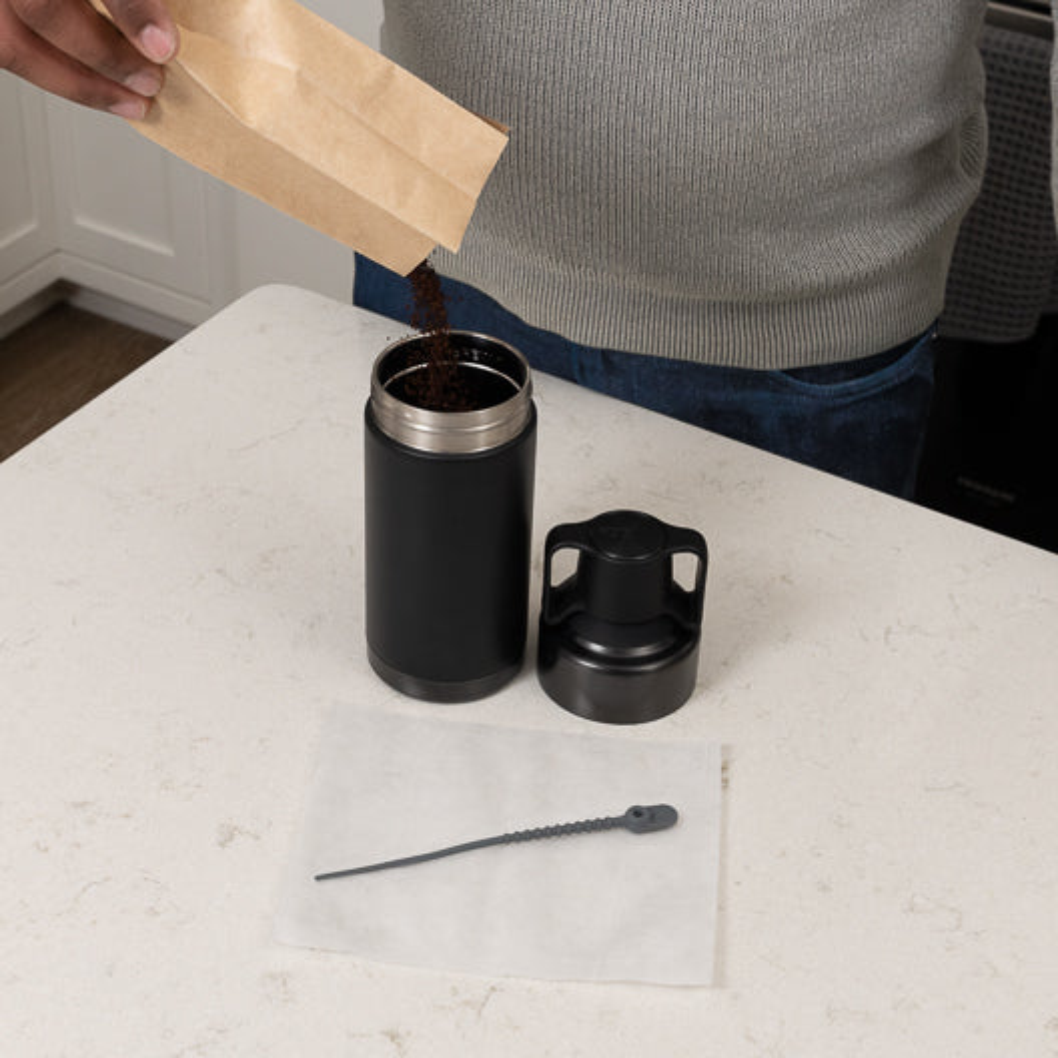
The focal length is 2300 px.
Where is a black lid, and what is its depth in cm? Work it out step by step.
Position in the image: (622, 620)
Endpoints: (612, 722), (632, 511)
Apparent span = √((632 − 612)² + (722 − 511)²) = 212 px
Actual span ≈ 11.6 cm
Depth = focal length × actual span ÷ apparent span = 2300 × 11.6 ÷ 212 = 125.8 cm
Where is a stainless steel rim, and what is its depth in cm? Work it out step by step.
Position in the image: (453, 421)
Endpoints: (371, 407), (532, 397)
Apparent span = √((532 − 371)² + (407 − 397)²) = 161 px
Actual span ≈ 8.3 cm
Depth = focal length × actual span ÷ apparent span = 2300 × 8.3 ÷ 161 = 118.6 cm
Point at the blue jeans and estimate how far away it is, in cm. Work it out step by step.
Position in the image: (726, 397)
Endpoints: (353, 297), (922, 437)
Apparent span = √((922 − 353)² + (437 − 297)²) = 586 px
Actual span ≈ 40.8 cm
Depth = focal length × actual span ÷ apparent span = 2300 × 40.8 ÷ 586 = 160.1 cm
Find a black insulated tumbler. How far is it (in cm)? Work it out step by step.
Position in the image: (449, 519)
Endpoints: (441, 700), (453, 331)
Apparent span = √((453 − 441)² + (700 − 331)²) = 369 px
Actual span ≈ 19.7 cm
Depth = focal length × actual span ÷ apparent span = 2300 × 19.7 ÷ 369 = 122.8 cm
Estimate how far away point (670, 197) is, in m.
1.493
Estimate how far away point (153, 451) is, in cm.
144.4
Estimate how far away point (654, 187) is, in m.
1.488
